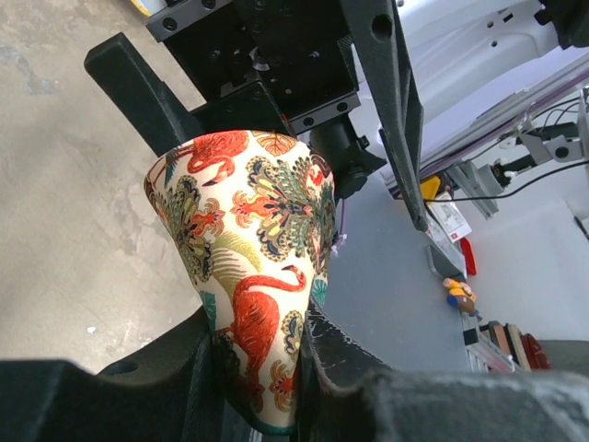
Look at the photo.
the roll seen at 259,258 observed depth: 10 centimetres.
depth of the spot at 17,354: 25 centimetres.
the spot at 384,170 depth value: 84 centimetres.
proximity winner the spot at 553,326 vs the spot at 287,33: The spot at 287,33.
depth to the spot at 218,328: 10 centimetres.
